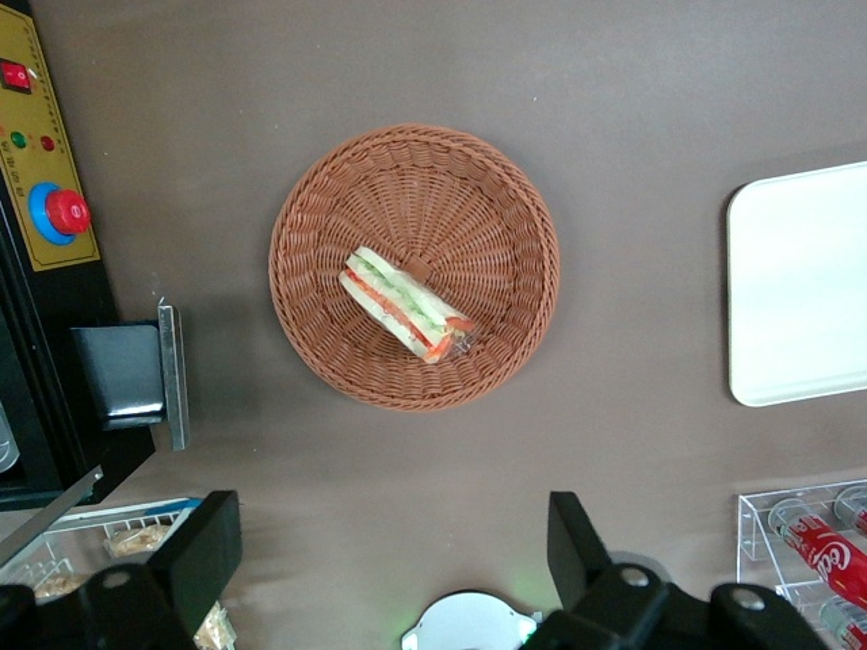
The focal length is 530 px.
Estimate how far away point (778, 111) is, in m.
0.54
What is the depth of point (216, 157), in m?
0.55
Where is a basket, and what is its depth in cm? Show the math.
Position in the image: (431, 197)
Edges: (270, 268), (558, 268)
Size in the image = 558 - 270 = 288 px
Physical size ~ 29.1 cm
Depth = focal length * physical size / size in the image = 530 * 29.1 / 288 = 53.6 cm
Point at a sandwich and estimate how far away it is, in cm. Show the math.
Position in the image: (431, 328)
Edges: (387, 329), (420, 284)
Size in the image = sqrt((420 - 387)**2 + (329 - 284)**2) = 56 px
Physical size ~ 5.4 cm
Depth = focal length * physical size / size in the image = 530 * 5.4 / 56 = 51.1 cm
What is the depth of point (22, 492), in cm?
49.8
